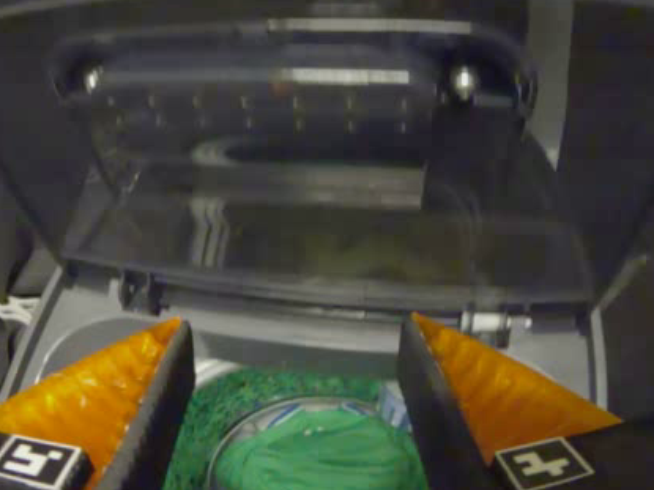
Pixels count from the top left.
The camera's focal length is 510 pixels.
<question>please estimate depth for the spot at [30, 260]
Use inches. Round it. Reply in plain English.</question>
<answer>The spot at [30, 260] appears at a camera distance of 39 inches.</answer>
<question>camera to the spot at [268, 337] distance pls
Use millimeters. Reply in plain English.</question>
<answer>The spot at [268, 337] appears at a camera distance of 288 millimeters.</answer>
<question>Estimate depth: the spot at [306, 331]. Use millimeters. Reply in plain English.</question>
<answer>The spot at [306, 331] sits 288 millimeters from the camera.</answer>
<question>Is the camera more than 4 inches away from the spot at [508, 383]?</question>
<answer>Yes.</answer>
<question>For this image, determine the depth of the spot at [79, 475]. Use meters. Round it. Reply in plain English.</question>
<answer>The spot at [79, 475] lies at roughly 0.08 meters from the camera.</answer>
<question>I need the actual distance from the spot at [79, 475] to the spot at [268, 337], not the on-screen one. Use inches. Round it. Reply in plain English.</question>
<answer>A string stretched from the spot at [79, 475] to the spot at [268, 337] would measure 8 inches.</answer>
